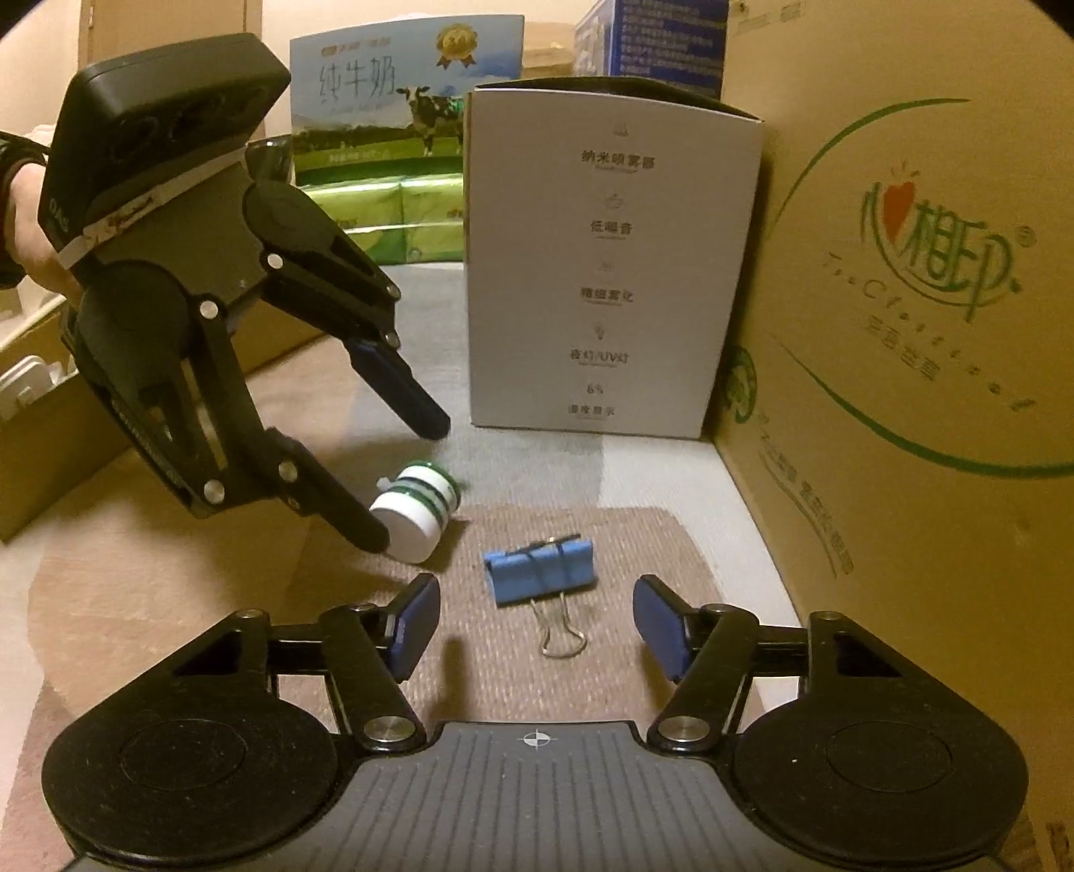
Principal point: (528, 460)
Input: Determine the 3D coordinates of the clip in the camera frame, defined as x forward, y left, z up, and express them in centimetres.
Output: (18.5, -0.2, -4.0)
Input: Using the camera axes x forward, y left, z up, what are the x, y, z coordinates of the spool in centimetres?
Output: (18.6, 4.5, -1.8)
